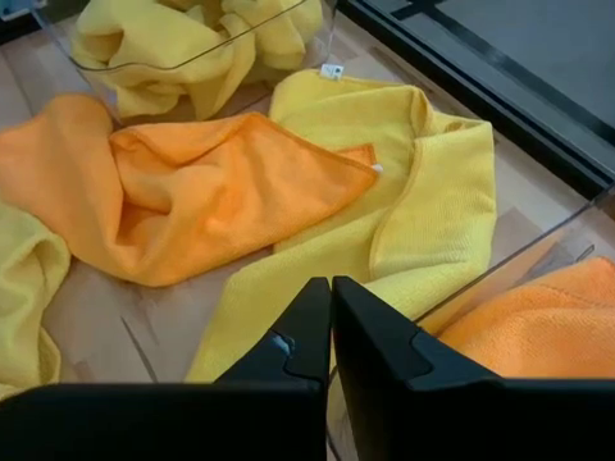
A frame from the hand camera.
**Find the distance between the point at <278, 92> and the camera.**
0.400 metres

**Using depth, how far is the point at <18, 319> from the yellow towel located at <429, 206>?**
0.302 metres

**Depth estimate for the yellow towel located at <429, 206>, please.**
0.320 metres

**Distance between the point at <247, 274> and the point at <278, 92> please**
0.197 metres

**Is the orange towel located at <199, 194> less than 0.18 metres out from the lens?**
no

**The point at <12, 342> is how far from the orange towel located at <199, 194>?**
0.159 metres

